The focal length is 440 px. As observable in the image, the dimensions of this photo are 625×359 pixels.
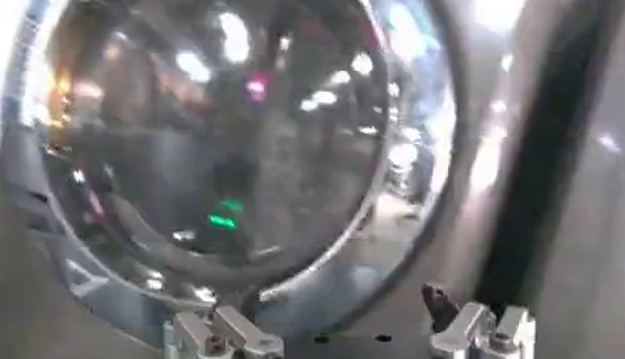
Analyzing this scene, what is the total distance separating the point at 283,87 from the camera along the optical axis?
48.5cm

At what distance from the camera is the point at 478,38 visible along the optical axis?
42.8cm

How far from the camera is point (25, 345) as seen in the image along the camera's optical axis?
66.3cm

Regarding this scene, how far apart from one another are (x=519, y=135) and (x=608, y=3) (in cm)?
14.3

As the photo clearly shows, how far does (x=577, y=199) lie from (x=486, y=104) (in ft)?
0.410

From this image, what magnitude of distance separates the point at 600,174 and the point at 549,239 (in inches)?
2.97

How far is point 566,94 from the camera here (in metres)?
0.412

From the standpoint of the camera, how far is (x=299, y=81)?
0.481m

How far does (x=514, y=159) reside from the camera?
42.3cm

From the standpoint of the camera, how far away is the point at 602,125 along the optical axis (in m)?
0.398

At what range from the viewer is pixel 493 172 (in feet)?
1.398

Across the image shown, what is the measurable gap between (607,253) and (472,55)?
0.228 m

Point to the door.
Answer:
[229,115]

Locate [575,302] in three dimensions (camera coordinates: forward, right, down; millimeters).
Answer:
(398, 250, 116)

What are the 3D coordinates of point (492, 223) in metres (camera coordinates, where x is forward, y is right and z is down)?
(0.428, 0.180, 0.044)
